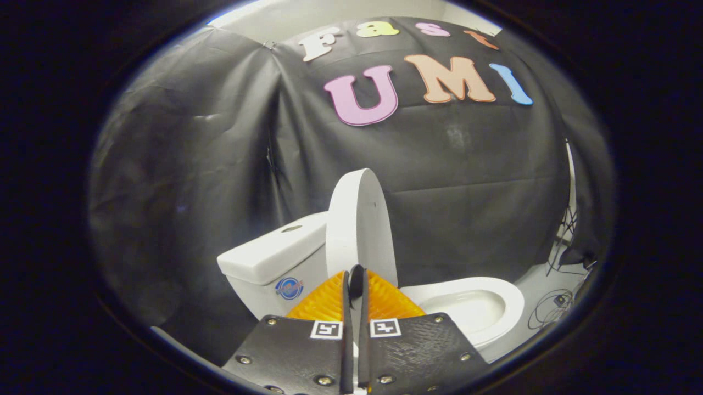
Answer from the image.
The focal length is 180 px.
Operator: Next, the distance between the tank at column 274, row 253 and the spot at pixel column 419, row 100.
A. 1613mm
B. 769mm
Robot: B
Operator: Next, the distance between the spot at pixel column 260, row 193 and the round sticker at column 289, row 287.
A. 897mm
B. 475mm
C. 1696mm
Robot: B
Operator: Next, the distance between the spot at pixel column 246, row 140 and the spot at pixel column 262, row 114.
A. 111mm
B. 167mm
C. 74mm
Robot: B
